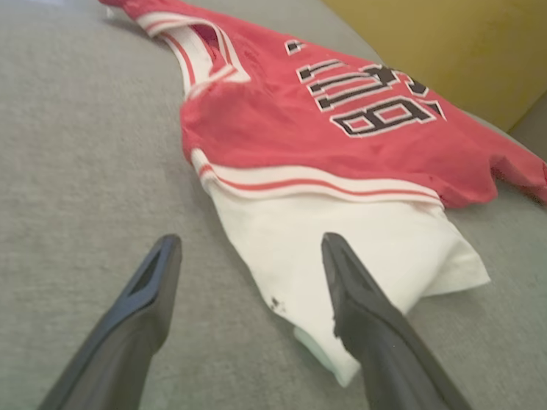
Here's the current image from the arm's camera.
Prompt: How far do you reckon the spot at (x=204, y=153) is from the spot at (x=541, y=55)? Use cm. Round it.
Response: 81cm.

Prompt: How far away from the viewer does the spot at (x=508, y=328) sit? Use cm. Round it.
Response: 20cm.

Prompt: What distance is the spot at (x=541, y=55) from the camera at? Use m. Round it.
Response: 0.70m.

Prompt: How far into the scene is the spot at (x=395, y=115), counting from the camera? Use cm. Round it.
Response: 27cm.

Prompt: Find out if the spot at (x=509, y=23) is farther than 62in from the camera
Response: Nope.

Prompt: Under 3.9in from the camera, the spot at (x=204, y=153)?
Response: Nope.

